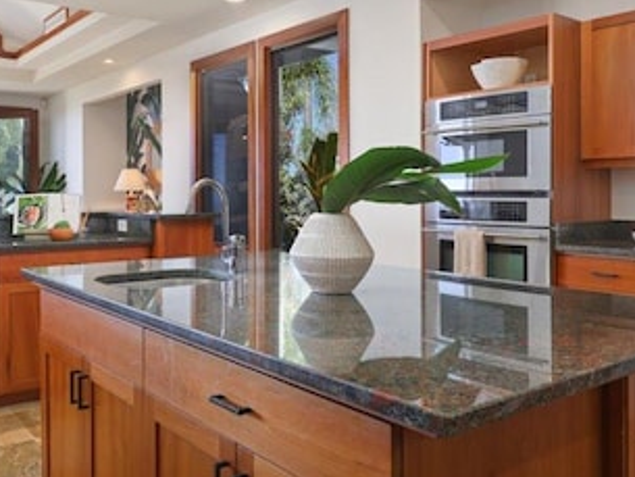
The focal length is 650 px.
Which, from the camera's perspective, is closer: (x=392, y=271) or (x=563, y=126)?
(x=392, y=271)

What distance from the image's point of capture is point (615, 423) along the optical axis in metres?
1.35

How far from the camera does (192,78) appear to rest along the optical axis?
5.57 m

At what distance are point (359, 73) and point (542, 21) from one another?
110 centimetres

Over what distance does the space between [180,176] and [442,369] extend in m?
5.10

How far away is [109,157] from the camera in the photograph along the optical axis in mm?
7658

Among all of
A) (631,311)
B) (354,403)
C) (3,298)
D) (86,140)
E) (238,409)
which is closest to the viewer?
(354,403)

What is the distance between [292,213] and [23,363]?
224cm

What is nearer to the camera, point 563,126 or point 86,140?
point 563,126

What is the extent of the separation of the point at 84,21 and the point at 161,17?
3.73 feet

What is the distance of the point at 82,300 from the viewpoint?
1.76 meters

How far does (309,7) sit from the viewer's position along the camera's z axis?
14.6ft

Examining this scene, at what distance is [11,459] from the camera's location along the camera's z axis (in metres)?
2.71

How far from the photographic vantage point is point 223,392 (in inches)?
50.6

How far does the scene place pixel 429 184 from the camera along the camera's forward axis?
5.29 ft

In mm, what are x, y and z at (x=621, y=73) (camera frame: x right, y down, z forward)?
(1436, -815, 3457)

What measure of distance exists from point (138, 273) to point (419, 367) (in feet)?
4.20

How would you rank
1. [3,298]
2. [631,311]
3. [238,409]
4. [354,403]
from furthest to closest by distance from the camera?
1. [3,298]
2. [631,311]
3. [238,409]
4. [354,403]

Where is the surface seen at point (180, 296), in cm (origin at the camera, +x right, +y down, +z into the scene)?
(-36, 15, 165)

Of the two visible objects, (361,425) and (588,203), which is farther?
(588,203)

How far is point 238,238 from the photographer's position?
7.15 ft

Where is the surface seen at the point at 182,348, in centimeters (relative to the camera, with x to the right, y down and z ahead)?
(-30, 24, 140)

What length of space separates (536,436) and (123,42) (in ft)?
17.5
